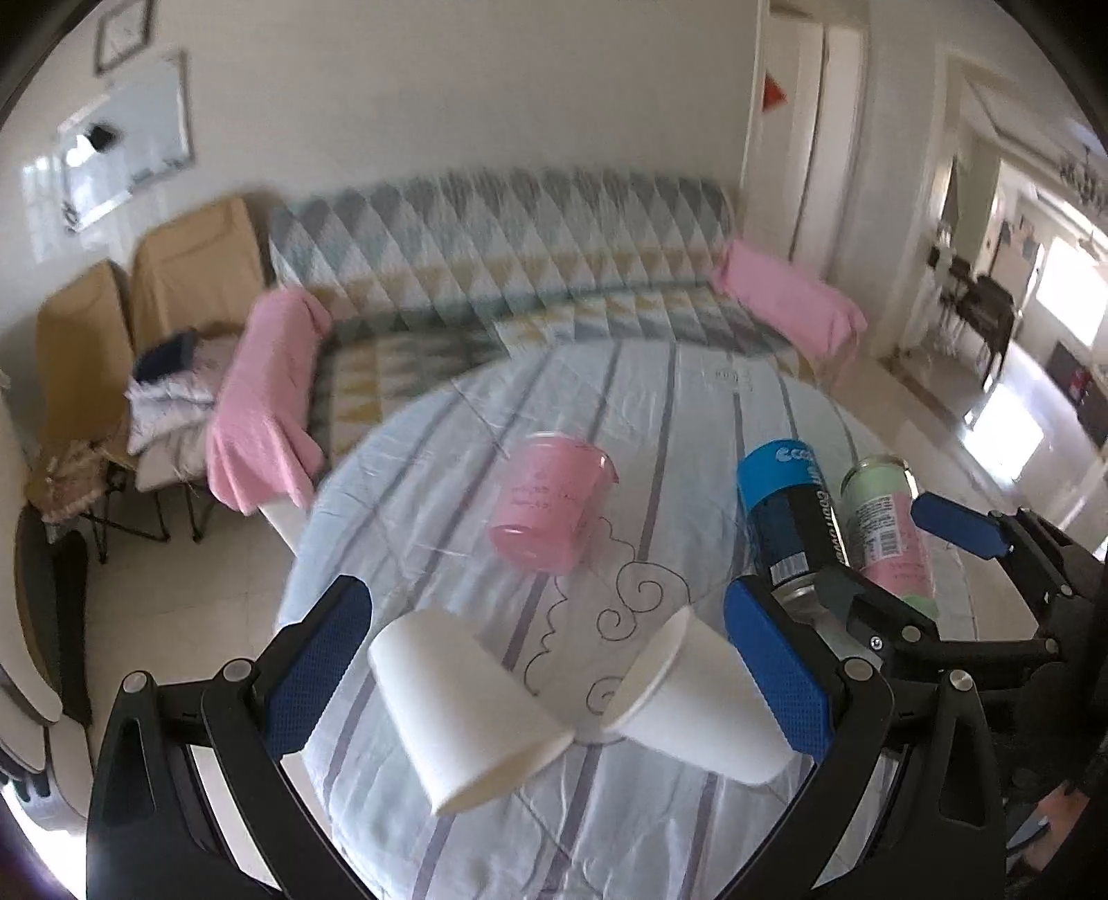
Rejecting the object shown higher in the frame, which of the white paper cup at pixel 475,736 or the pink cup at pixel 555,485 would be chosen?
the white paper cup

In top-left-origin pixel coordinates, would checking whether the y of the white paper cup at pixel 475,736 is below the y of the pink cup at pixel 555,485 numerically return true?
no

